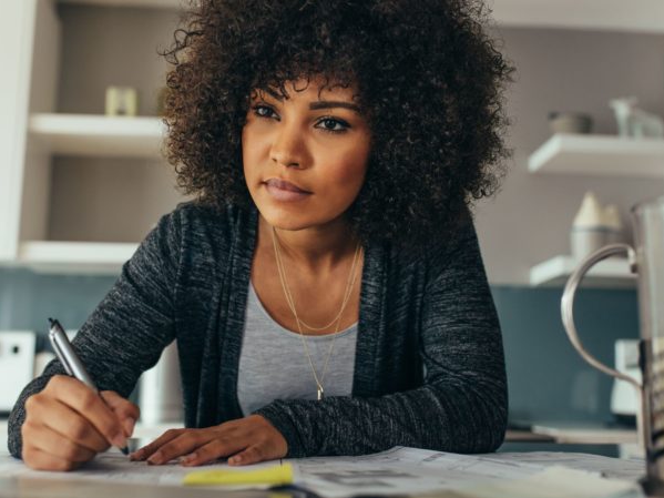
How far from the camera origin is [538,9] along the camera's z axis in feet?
10.1

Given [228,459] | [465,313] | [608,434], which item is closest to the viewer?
[228,459]

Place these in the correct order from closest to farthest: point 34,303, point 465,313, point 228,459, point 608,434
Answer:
point 228,459
point 465,313
point 608,434
point 34,303

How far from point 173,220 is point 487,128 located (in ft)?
1.72

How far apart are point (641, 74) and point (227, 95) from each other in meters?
2.42

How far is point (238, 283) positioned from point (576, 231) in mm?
1931

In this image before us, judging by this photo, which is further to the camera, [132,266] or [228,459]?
[132,266]

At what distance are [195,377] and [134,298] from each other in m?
0.17

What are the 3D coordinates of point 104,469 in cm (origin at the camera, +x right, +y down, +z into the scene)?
(-19, 18, 68)

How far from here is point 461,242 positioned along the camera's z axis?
49.7 inches

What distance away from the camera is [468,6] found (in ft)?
4.31

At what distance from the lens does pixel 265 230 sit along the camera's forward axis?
133 cm

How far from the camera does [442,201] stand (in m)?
1.30

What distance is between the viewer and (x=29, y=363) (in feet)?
8.58

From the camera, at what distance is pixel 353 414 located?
2.97 ft

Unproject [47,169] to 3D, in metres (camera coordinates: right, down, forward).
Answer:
(-1.03, -0.29, 2.99)

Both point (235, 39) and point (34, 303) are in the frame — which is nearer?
point (235, 39)

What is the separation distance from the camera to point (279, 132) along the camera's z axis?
1134 millimetres

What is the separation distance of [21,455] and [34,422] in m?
0.08

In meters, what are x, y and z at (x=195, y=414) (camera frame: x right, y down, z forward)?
(-0.21, 0.26, 1.28)

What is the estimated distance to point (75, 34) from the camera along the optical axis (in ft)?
10.2

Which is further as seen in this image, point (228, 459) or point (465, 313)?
point (465, 313)

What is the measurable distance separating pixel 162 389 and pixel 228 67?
1580mm
